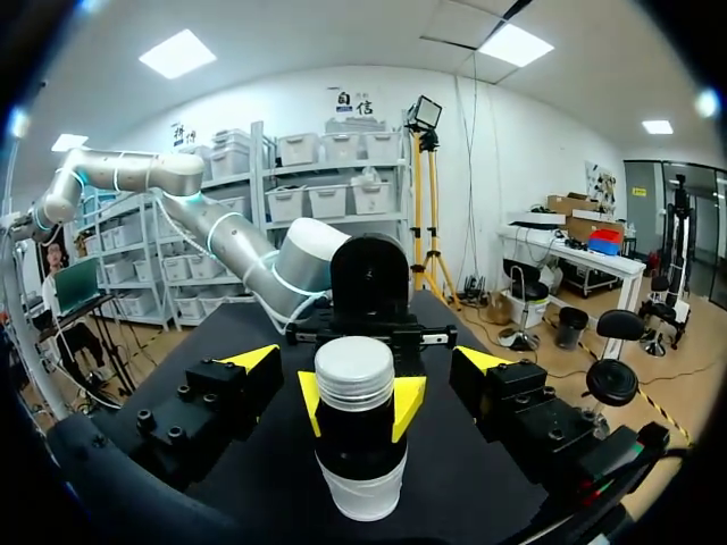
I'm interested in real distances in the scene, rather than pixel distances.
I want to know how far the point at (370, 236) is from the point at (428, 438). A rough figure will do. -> 25 cm
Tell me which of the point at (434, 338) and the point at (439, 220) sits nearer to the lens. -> the point at (434, 338)
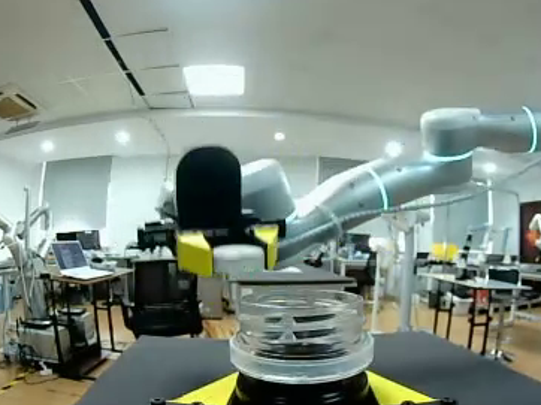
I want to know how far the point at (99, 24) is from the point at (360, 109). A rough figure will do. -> 270 cm
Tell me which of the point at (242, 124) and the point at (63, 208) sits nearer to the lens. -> the point at (242, 124)
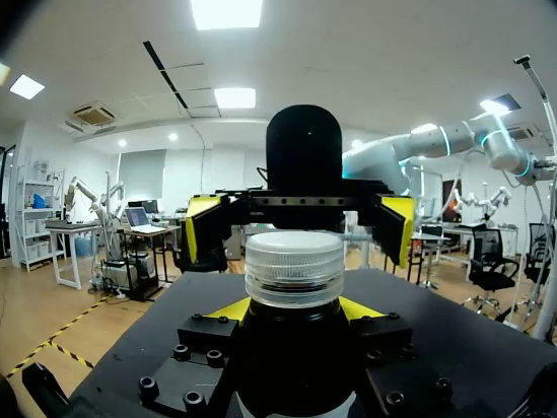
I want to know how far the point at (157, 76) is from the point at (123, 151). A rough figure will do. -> 350 cm
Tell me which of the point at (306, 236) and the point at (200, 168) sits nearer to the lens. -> the point at (306, 236)
